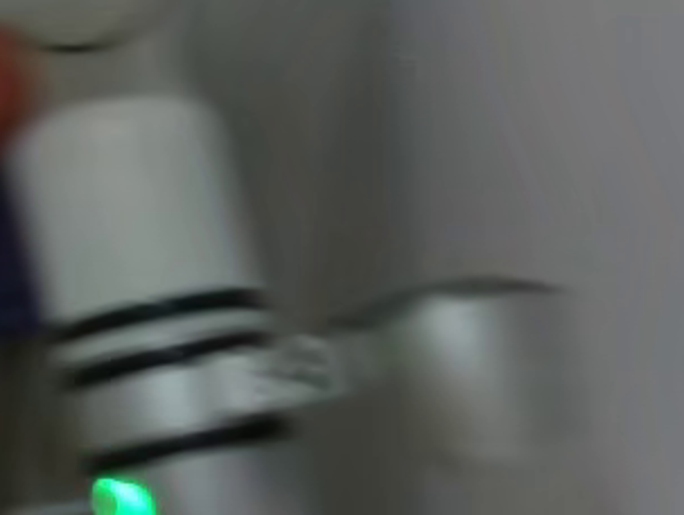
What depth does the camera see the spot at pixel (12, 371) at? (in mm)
954 mm

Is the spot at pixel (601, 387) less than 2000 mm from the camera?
yep

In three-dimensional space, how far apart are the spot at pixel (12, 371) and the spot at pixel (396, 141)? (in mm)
336 mm

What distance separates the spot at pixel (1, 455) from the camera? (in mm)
970 mm

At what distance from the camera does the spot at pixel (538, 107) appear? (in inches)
33.8 in

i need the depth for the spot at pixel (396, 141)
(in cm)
105.5 cm

